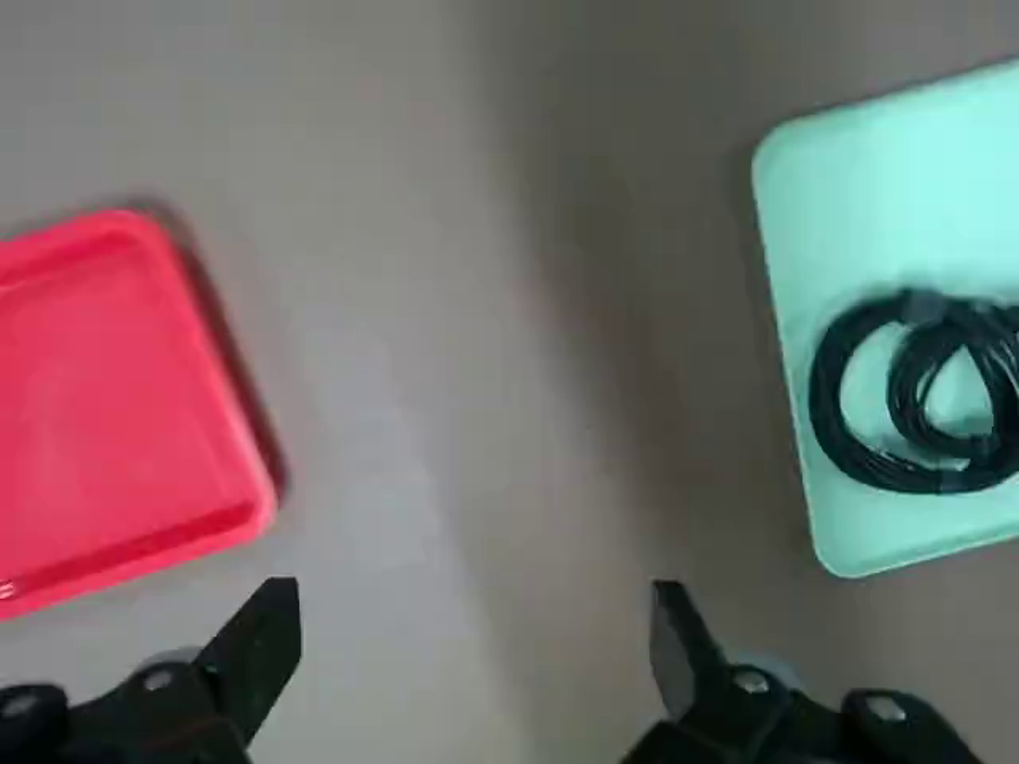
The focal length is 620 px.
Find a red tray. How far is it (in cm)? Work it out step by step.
Position in the image: (132, 468)
Edge pixels: (34, 232), (144, 573)
Size in pixels = sqrt((144 - 34)^2 + (573 - 232)^2) = 358 px
Physical size: about 26.6 cm
Distance = focal length * physical size / size in pixels = 620 * 26.6 / 358 = 46.1 cm
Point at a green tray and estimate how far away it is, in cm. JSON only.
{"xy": [886, 194], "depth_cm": 46.8}
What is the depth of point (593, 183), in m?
0.459
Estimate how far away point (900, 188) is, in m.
0.468
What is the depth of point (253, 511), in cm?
48.1
